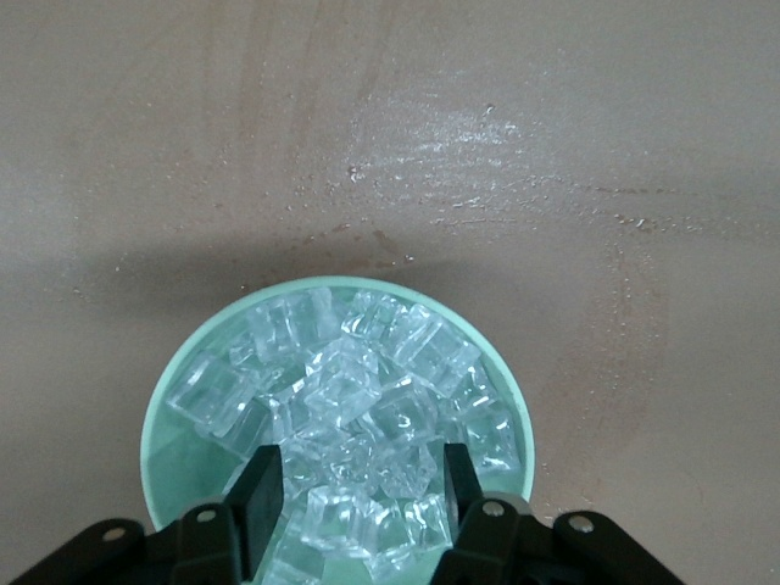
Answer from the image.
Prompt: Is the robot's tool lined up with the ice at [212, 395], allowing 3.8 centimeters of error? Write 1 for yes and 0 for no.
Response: 0

